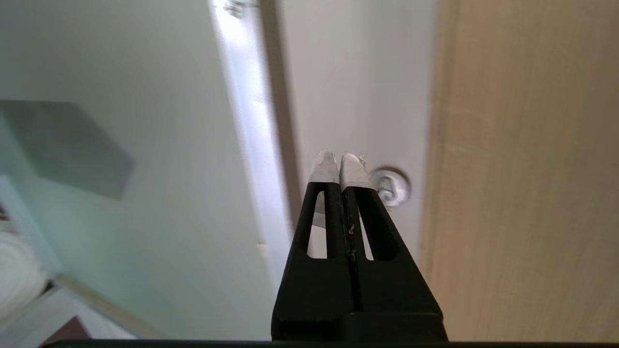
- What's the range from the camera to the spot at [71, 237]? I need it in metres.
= 0.553
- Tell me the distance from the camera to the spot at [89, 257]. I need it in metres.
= 0.568
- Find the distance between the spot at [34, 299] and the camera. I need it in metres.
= 0.593
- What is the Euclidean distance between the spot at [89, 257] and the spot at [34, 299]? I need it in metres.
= 0.153
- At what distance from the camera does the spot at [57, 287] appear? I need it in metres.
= 0.595
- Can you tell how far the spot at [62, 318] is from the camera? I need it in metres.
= 0.615
